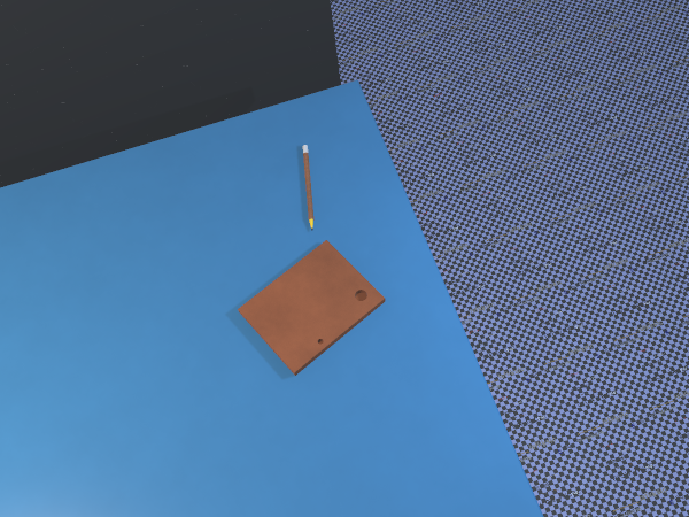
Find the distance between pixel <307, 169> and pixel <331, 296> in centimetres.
20.2

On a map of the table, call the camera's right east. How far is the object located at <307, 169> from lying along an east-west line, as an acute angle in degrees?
85

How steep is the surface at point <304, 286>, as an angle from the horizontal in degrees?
0

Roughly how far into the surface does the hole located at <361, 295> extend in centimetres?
0.9

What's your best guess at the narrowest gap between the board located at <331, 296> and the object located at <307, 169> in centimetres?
2.6

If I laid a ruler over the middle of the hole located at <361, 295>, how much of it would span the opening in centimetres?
1.6

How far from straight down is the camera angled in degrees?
28

